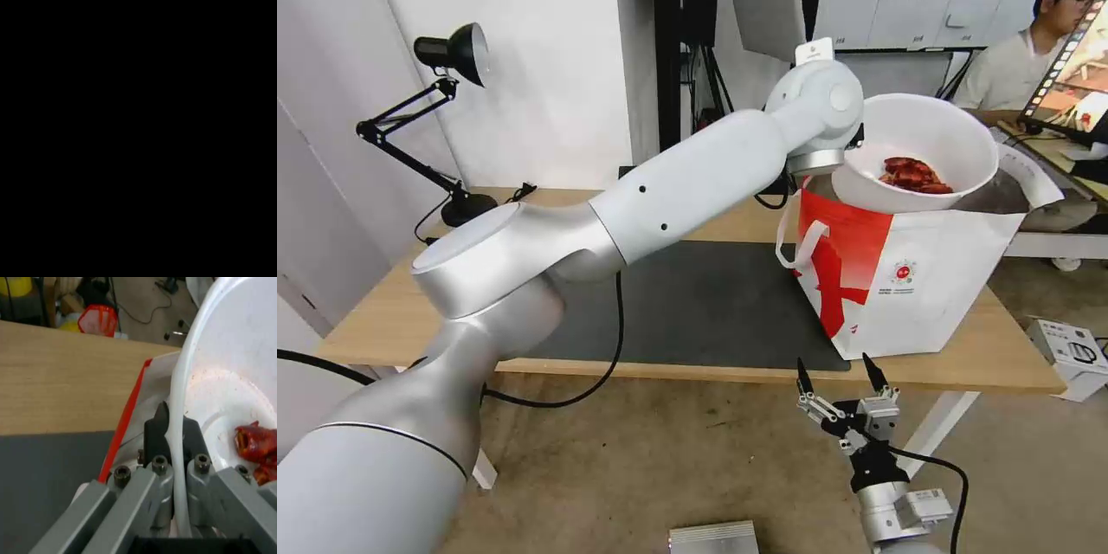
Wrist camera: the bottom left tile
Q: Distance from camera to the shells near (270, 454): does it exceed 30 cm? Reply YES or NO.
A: NO.
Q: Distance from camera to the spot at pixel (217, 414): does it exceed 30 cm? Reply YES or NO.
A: NO.
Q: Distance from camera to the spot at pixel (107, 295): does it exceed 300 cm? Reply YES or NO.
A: NO.
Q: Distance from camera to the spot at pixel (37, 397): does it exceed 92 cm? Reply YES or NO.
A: NO.
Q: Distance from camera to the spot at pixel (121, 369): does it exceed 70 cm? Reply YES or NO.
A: NO.
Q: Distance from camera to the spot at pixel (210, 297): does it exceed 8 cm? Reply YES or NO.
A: YES.
